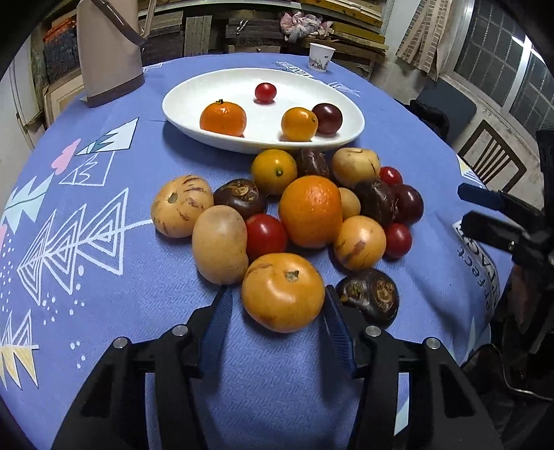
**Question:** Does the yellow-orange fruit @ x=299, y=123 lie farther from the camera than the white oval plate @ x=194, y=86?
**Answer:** No.

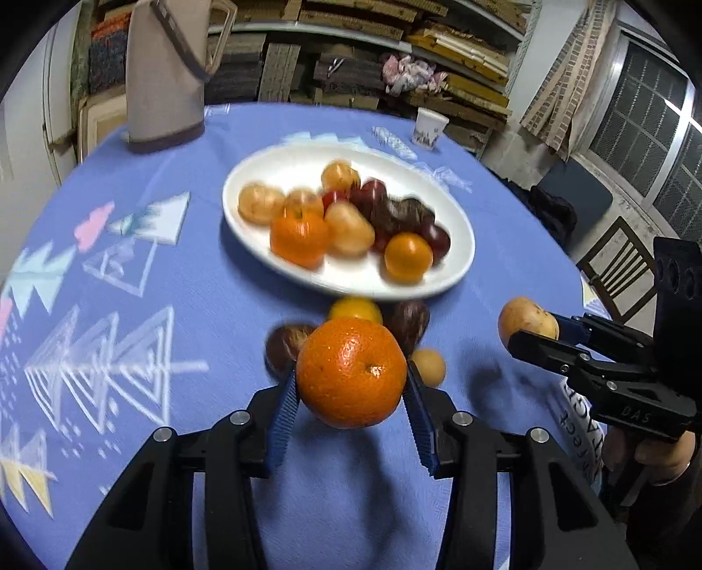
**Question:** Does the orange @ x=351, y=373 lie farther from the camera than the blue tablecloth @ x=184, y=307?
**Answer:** No.

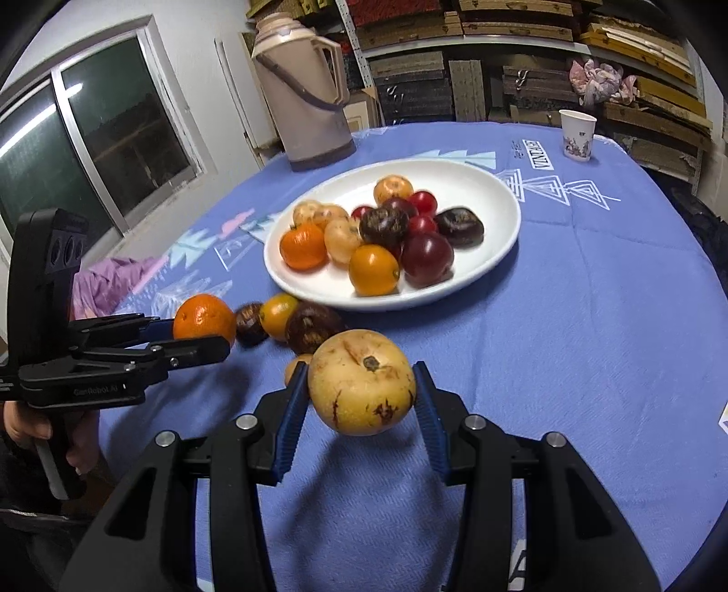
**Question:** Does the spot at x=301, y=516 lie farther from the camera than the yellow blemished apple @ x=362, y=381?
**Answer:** Yes.

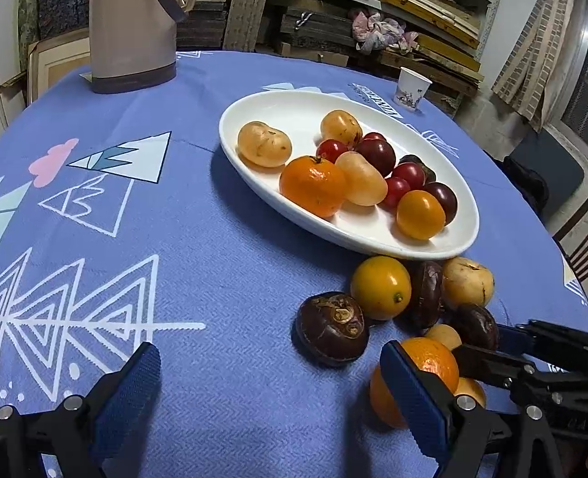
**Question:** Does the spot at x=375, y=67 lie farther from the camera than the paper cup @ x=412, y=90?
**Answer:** Yes.

